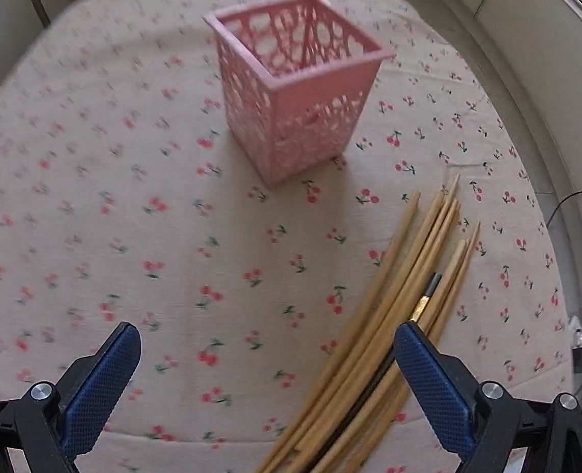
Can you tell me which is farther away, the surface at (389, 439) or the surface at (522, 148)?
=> the surface at (522, 148)
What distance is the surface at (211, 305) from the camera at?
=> roughly 18.9 centimetres
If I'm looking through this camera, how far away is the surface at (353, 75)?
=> roughly 14.2 centimetres
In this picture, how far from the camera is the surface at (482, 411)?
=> roughly 6.0 centimetres
